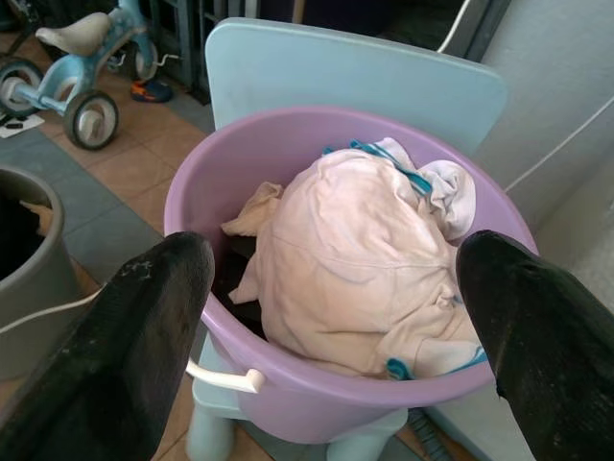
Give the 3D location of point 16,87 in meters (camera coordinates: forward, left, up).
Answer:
(1.116, 0.850, 0.413)

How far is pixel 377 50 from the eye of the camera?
0.465 meters

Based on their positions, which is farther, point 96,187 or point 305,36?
point 96,187

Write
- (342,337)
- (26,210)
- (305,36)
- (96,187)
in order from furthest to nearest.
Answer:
(96,187), (26,210), (305,36), (342,337)

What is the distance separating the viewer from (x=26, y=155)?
3.545ft

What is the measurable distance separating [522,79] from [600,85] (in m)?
0.142

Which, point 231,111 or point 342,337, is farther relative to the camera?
point 231,111

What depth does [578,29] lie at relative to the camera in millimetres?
744

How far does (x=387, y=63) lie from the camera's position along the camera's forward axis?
473 millimetres

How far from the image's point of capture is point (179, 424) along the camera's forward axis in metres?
0.755

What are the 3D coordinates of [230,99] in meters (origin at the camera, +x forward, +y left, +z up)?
(0.506, 0.104, 0.171)

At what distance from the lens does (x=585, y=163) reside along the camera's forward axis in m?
0.863

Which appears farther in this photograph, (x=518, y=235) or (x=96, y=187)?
(x=96, y=187)

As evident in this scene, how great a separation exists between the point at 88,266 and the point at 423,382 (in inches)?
34.86

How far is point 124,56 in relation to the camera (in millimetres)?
1302

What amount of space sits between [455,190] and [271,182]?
0.215m

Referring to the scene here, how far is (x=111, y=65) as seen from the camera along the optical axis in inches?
52.89

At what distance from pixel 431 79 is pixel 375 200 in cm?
19.2

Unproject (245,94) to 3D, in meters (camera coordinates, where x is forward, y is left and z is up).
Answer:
(0.501, 0.085, 0.175)

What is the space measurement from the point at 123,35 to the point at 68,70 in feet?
0.673

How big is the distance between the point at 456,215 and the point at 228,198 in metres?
0.254

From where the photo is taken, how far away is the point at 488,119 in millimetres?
507

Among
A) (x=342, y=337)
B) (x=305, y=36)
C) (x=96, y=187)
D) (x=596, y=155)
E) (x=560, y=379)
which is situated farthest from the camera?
(x=96, y=187)
